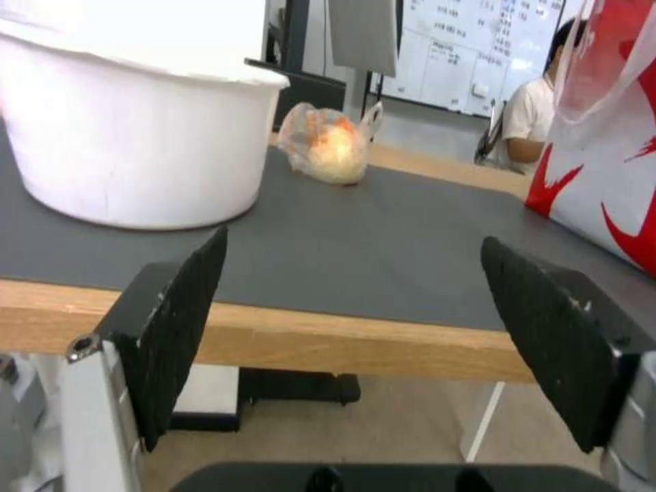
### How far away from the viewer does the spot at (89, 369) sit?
70 mm.

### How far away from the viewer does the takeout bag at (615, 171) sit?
412 mm.

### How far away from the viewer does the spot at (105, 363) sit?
72 mm.

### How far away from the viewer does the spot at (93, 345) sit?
75 mm.

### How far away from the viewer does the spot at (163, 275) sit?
94 mm.

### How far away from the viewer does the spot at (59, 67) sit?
187 mm.

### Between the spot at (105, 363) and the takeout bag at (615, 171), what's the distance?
540 mm.

